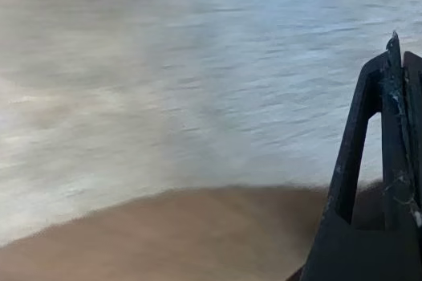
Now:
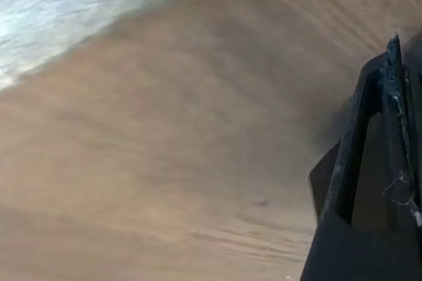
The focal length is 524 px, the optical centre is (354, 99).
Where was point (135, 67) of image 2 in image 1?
[174, 205]
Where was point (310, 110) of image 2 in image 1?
[309, 238]
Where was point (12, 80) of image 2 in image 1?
[83, 213]
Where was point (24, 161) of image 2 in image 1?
[74, 260]
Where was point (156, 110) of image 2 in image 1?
[184, 232]
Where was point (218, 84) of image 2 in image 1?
[236, 218]
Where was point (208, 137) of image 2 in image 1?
[223, 252]
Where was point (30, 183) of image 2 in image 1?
[74, 275]
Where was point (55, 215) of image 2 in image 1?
out of view
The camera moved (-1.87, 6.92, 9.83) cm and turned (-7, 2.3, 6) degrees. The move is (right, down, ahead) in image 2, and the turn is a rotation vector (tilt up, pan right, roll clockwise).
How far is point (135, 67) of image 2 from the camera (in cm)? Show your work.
Match in image 1: (174, 205)
Lens distortion: small
With the camera's turn undone = (174, 205) rotated by (7, -2.3, -6) degrees = (163, 160)
Disparity in y = 160 − 67 = 93 px
Pixels from centre = 160 − 99 = 61 px
Depth = (focal length × move down − pixels from centre × move ahead) ÷ disparity = (524 × 6.92 − 61 × 9.83) ÷ 93 = (3626.08 − 599.63) ÷ 93 = 3026.45 ÷ 93 = 32.5 cm
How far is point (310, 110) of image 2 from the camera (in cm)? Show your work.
Match in image 1: (309, 238)
Lens distortion: small
With the camera's turn undone = (309, 238) rotated by (7, -2.3, -6) degrees = (300, 177)
Disparity in y = 177 − 110 = 67 px
Pixels from centre = 177 − 99 = 78 px
Depth = (focal length × move down − pixels from centre × move ahead) ÷ disparity = (524 × 6.92 − 78 × 9.83) ÷ 67 = (3626.08 − 766.74) ÷ 67 = 2859.34 ÷ 67 = 42.7 cm
